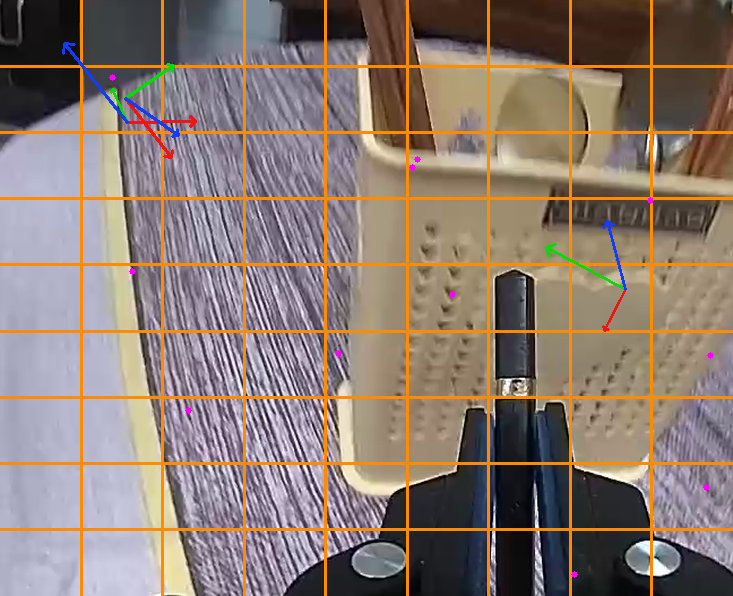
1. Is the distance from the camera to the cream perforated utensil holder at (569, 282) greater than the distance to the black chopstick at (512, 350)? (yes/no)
yes
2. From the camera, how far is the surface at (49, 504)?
24.7cm
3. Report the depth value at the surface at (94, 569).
23.0cm
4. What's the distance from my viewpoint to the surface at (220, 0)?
90.0cm
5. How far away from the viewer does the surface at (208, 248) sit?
37.5cm
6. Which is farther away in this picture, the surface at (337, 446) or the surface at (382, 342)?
the surface at (337, 446)
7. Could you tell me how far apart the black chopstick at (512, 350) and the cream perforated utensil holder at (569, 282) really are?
7.1cm
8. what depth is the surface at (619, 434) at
25.6cm
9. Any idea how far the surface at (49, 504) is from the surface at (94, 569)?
3.4cm
